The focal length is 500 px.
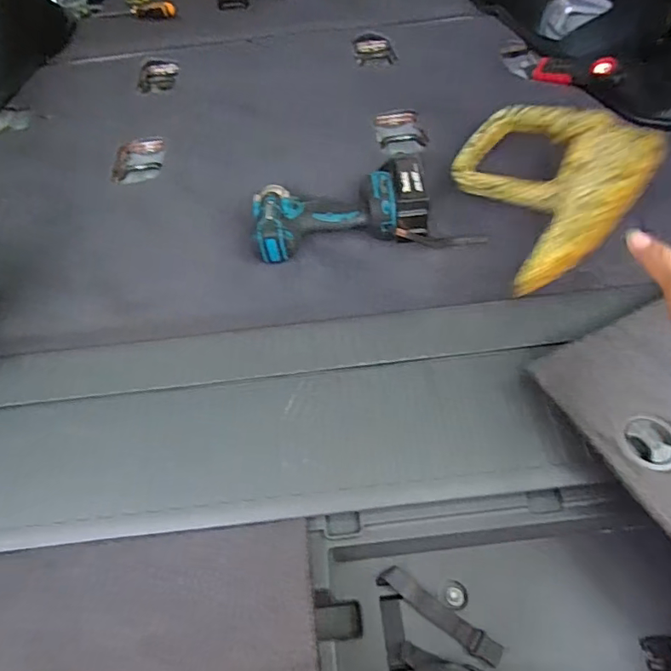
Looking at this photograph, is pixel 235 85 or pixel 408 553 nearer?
pixel 408 553

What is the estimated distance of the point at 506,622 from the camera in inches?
19.50

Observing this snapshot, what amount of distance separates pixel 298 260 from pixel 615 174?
41.4 centimetres

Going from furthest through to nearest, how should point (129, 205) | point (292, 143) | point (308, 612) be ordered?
point (292, 143)
point (129, 205)
point (308, 612)

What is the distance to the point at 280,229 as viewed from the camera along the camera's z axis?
667 mm

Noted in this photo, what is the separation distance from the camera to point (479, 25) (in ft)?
3.557

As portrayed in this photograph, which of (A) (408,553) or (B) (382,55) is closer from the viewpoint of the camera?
(A) (408,553)

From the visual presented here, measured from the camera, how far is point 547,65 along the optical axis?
92.8 centimetres

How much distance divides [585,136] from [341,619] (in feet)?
2.190

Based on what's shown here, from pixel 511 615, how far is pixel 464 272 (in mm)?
408

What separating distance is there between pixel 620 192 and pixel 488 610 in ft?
1.620

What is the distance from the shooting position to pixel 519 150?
813 millimetres

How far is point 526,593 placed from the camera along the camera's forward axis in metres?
0.502

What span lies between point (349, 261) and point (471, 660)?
19.17 inches

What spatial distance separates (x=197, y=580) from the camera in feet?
1.561

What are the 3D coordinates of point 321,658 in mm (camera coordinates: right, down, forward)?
(-13, 293, 447)

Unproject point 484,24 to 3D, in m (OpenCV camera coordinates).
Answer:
(0.324, -0.675, 1.084)

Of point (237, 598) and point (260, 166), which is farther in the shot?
point (260, 166)

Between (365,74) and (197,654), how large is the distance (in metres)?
1.040

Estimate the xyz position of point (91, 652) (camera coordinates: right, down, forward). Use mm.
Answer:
(-218, 283, 440)

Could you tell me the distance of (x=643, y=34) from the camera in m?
0.829

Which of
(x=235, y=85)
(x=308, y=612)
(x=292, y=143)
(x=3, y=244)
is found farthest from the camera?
(x=235, y=85)

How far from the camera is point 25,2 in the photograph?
1.065 metres
